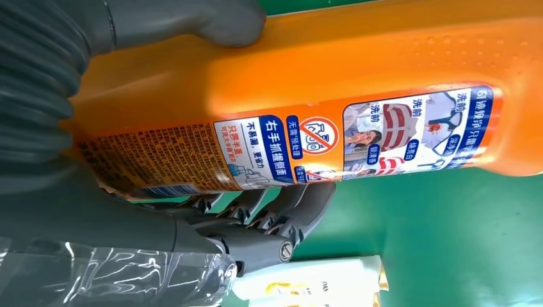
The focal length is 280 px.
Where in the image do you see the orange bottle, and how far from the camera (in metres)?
(358, 71), 0.101 m
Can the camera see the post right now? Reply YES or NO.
NO
